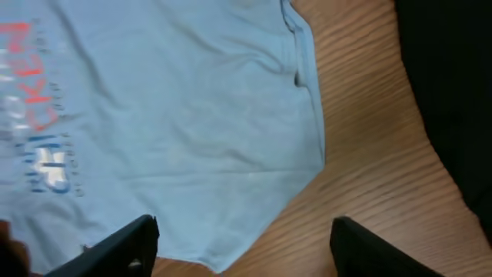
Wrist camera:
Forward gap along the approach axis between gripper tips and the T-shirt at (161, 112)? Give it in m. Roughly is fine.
0.27 metres

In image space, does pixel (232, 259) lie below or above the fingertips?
below

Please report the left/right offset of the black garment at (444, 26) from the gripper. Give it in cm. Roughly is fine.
20 centimetres right

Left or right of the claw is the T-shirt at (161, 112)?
left

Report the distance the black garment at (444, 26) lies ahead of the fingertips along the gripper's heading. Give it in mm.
197 millimetres

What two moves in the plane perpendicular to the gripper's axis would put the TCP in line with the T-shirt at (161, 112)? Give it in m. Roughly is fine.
0.12 metres left, 0.05 metres down

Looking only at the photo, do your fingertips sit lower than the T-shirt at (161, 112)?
yes

